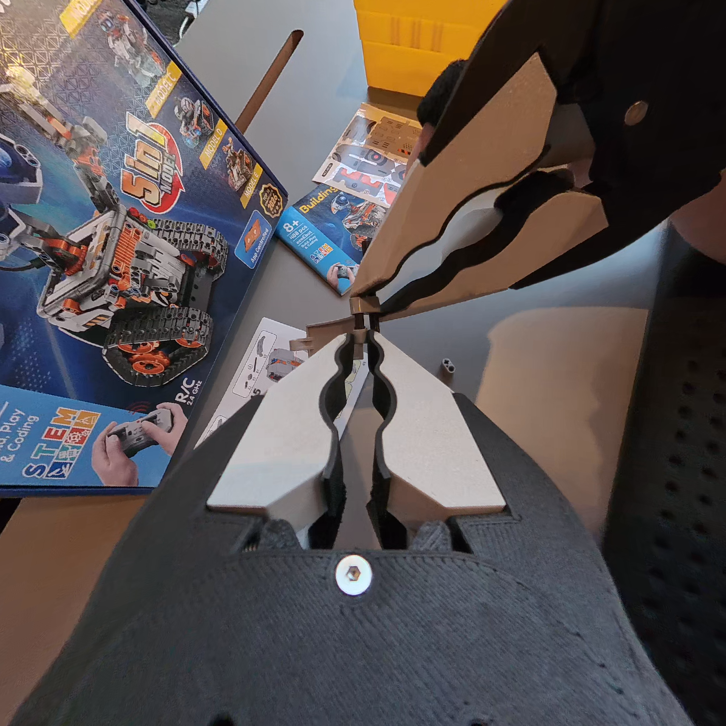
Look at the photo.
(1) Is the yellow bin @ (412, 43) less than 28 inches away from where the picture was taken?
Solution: yes
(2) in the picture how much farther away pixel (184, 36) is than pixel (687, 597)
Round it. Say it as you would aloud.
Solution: nine inches
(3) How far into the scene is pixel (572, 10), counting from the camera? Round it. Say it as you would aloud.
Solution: three inches
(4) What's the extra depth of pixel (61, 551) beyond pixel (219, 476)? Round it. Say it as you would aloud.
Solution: eight inches
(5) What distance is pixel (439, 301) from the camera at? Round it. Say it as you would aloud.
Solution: six inches
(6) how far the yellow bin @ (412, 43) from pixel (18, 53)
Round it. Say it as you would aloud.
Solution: fourteen inches
